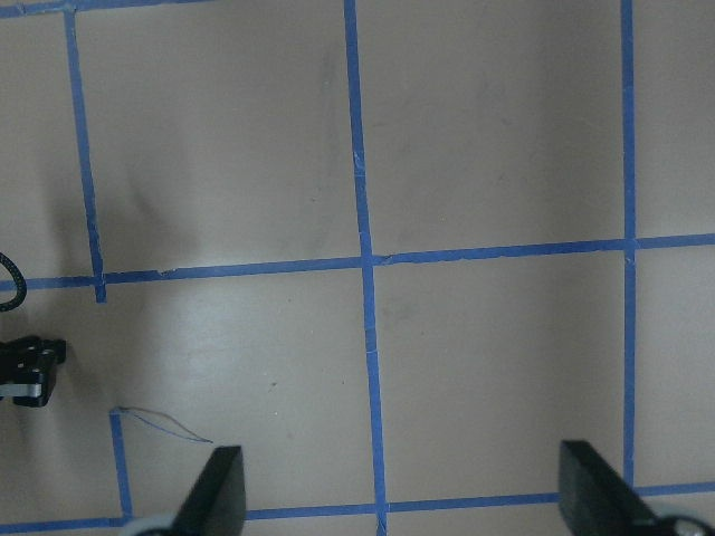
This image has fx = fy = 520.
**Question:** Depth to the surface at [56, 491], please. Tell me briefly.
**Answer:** From the viewpoint of this photo, the surface at [56, 491] is 50.4 cm away.

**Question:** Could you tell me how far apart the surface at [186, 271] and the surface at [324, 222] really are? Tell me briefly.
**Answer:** The surface at [324, 222] lies at a distance from the surface at [186, 271] of about 13.5 cm.

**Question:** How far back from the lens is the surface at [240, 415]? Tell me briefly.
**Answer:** The surface at [240, 415] sits 49.4 cm from the camera.

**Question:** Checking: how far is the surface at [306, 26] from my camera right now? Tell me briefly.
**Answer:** Seen from the camera, the surface at [306, 26] lies at a depth of 45.0 cm.

